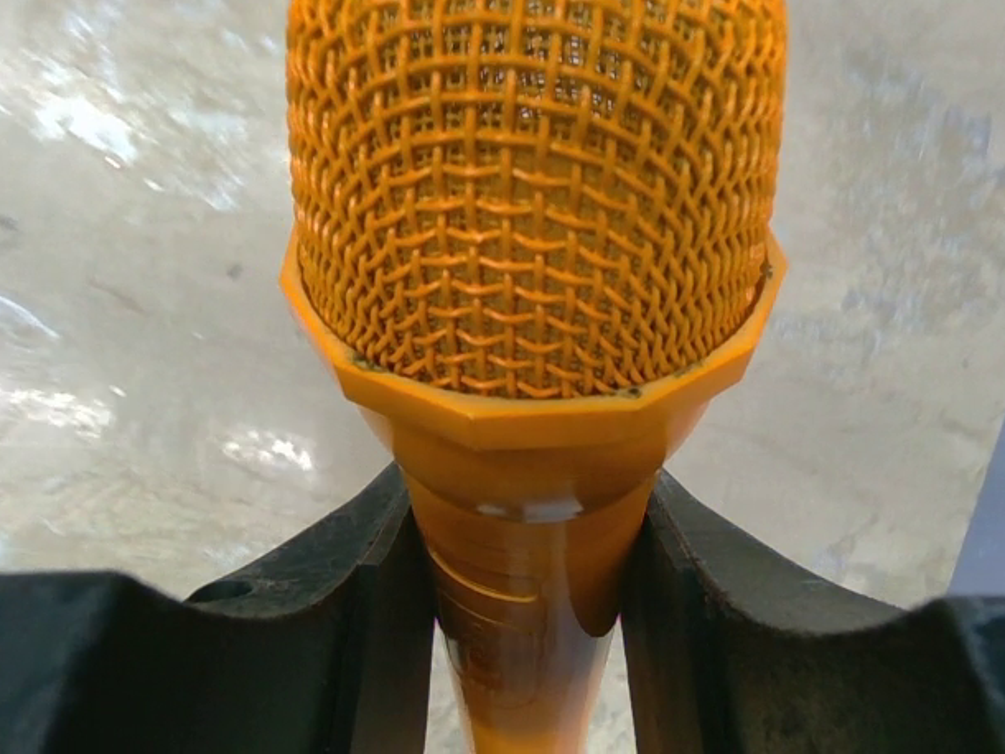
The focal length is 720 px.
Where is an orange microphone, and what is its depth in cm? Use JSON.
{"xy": [534, 264], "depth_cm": 6.2}
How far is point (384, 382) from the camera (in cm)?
6.6
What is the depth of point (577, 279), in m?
0.062
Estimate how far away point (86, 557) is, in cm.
24.8
